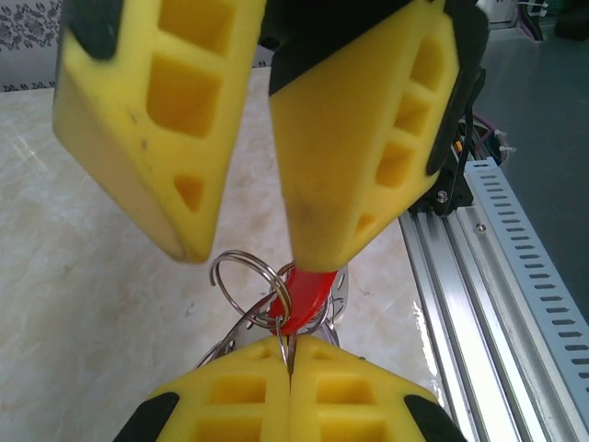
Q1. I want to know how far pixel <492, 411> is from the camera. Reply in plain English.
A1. Measured from the camera, pixel <492, 411> is 270 mm away.

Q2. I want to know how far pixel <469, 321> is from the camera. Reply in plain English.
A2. Measured from the camera, pixel <469, 321> is 313 mm away.

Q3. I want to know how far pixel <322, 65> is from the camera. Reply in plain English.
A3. Measured from the camera, pixel <322, 65> is 95 mm away.

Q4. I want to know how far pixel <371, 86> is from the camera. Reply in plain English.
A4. Measured from the camera, pixel <371, 86> is 79 mm away.

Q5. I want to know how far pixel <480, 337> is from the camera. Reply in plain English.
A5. Measured from the camera, pixel <480, 337> is 304 mm away.

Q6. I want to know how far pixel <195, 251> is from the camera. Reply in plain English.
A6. Measured from the camera, pixel <195, 251> is 64 mm away.

